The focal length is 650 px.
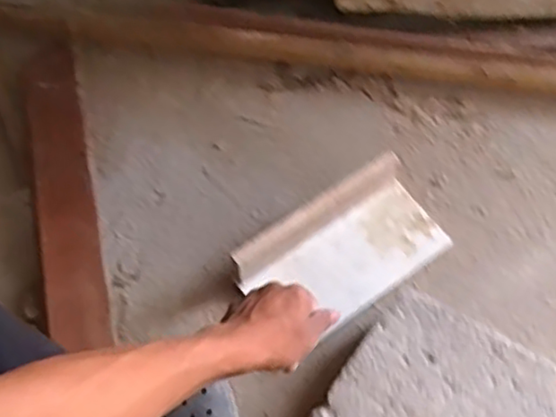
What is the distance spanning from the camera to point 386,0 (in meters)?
1.060

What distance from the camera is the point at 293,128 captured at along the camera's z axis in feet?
3.292

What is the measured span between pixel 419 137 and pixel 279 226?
0.292 m

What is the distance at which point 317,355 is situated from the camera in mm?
819

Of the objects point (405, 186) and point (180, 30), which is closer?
point (405, 186)

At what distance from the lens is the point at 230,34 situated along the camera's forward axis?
3.478 feet

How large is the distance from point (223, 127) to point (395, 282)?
35.5 cm

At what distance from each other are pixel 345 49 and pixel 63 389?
31.19 inches

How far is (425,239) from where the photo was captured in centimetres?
88.8

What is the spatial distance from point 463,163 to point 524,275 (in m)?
0.194

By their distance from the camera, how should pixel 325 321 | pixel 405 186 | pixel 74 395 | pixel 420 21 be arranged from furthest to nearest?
pixel 420 21, pixel 405 186, pixel 325 321, pixel 74 395

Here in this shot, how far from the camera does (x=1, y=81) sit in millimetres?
1012

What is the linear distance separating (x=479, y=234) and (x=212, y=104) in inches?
17.59

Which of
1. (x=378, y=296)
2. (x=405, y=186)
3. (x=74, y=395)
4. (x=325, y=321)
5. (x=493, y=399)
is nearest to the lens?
(x=74, y=395)

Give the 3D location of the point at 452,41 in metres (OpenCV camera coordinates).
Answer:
(0.281, -0.268, 1.035)

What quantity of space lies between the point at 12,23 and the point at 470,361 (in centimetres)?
83.8

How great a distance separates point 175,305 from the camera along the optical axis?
848 millimetres

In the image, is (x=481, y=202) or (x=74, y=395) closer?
(x=74, y=395)

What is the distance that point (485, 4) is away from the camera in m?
1.066

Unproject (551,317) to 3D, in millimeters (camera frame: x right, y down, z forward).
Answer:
(365, 146, 843)

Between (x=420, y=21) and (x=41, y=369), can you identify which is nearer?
(x=41, y=369)

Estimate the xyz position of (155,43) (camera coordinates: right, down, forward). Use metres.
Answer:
(-0.190, -0.259, 1.050)

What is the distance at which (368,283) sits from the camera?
0.857m
